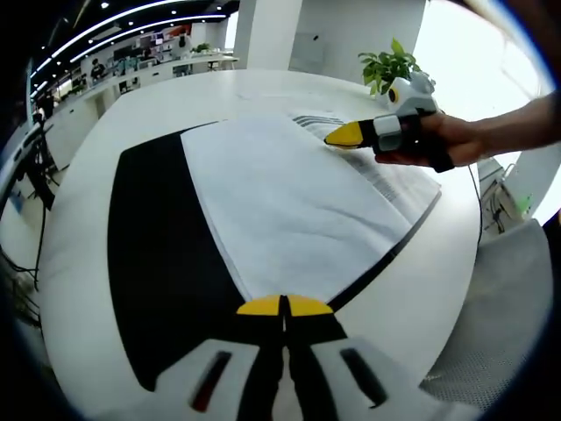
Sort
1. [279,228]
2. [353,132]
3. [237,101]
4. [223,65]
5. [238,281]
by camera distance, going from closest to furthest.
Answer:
1. [238,281]
2. [279,228]
3. [353,132]
4. [237,101]
5. [223,65]

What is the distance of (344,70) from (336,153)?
291.6cm

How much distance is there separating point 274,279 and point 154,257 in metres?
0.101

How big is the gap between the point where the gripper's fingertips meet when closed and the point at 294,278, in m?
0.018

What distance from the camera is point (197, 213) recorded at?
15.8 centimetres

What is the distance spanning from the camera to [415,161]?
0.655 feet

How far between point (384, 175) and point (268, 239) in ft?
0.628

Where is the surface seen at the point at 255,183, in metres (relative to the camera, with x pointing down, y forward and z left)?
(-0.028, 0.189, 0.028)

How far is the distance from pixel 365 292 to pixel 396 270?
4.6 centimetres

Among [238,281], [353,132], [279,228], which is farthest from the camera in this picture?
[353,132]

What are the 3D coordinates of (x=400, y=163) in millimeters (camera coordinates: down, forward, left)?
(-67, 217, -166)

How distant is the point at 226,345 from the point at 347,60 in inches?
124.63

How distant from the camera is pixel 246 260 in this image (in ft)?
0.445

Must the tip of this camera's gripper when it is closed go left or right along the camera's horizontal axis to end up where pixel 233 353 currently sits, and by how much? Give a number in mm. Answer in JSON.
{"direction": "left", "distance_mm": 21}

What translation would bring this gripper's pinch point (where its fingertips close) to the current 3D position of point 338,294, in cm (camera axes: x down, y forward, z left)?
(0.7, 1.4, -4.0)

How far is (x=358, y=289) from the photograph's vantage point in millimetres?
134

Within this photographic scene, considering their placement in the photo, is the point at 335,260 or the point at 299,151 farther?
the point at 299,151

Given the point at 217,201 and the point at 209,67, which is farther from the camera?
the point at 209,67

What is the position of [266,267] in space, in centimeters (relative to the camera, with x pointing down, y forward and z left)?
(4.2, 13.4, 1.3)

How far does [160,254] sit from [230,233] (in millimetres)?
64

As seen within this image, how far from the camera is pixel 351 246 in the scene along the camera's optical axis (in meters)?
0.154

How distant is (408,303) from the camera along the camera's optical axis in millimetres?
127

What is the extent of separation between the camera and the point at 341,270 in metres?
0.139

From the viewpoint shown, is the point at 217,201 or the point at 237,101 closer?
the point at 217,201

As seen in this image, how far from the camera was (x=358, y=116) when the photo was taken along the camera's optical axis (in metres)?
0.435

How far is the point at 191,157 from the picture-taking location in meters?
0.208

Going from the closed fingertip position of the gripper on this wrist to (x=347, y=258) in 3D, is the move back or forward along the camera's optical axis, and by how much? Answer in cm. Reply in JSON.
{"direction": "forward", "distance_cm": 3.1}
